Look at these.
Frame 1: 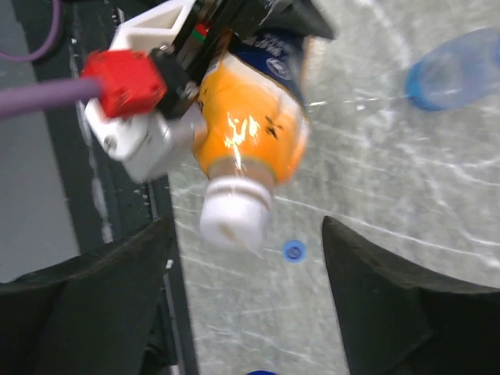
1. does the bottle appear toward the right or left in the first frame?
right
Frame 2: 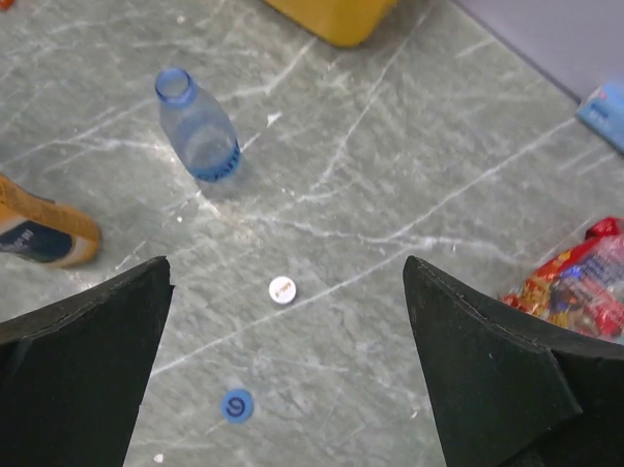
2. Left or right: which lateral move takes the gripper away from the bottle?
right
